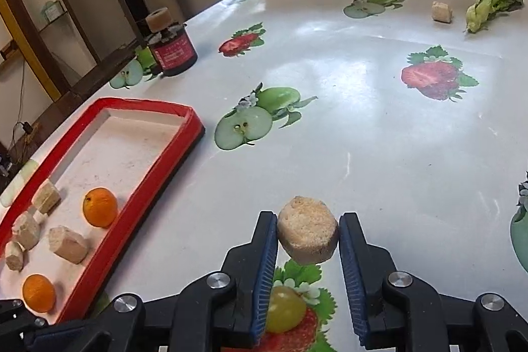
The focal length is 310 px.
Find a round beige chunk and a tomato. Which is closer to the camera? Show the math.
Round beige chunk: at (307, 225), depth ~ 12.0 cm
Tomato: at (285, 311), depth ~ 14.5 cm
Compare the depths: 12.0 < 14.5
Closer to the camera: round beige chunk
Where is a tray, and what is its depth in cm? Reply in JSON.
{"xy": [127, 147], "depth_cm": 30.3}
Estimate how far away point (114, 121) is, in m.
0.352
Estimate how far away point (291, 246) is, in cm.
11.8
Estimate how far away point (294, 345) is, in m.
0.147
